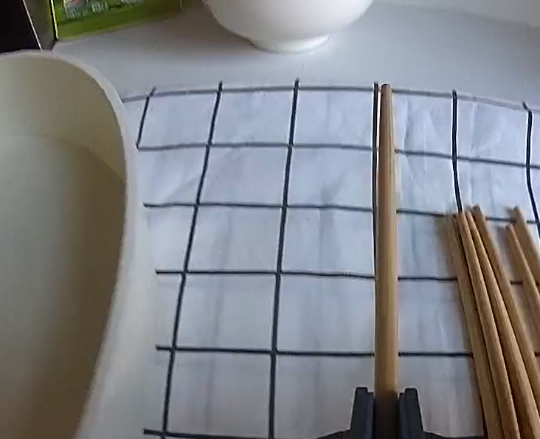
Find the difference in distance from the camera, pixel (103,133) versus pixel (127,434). about 7.4 centimetres
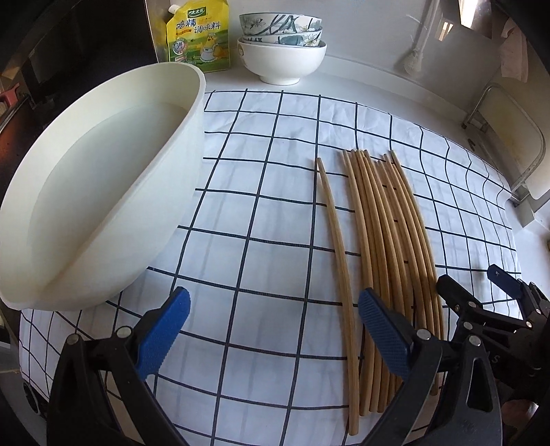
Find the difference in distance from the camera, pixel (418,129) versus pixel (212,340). about 8.1 centimetres
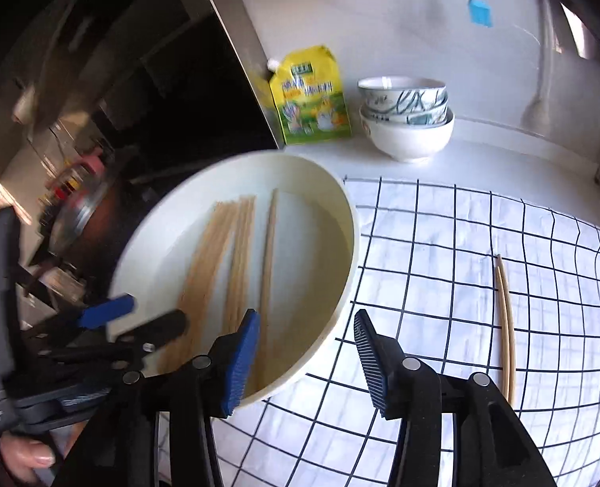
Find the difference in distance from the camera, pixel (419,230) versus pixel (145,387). about 18.1 centimetres
